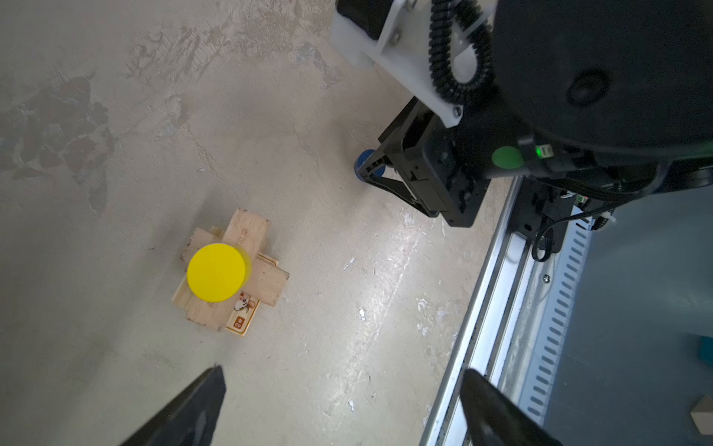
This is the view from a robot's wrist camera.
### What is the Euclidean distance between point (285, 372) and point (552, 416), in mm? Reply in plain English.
Point (552, 416) lies at a distance from point (285, 372) of about 310 millimetres.

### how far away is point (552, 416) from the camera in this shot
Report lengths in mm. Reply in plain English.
The range from the camera to point (552, 416) is 287 millimetres.

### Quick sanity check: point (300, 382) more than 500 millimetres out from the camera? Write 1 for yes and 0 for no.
0

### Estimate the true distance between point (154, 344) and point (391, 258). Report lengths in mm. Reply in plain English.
Taking depth into account, point (154, 344) and point (391, 258) are 230 millimetres apart.

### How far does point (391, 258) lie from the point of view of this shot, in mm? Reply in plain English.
The distance from the camera to point (391, 258) comes out to 269 millimetres.

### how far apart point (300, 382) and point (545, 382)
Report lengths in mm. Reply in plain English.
Between point (300, 382) and point (545, 382), the distance is 283 millimetres.

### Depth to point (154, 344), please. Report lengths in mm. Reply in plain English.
The z-distance from the camera to point (154, 344) is 217 millimetres.

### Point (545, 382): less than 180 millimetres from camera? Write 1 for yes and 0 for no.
0

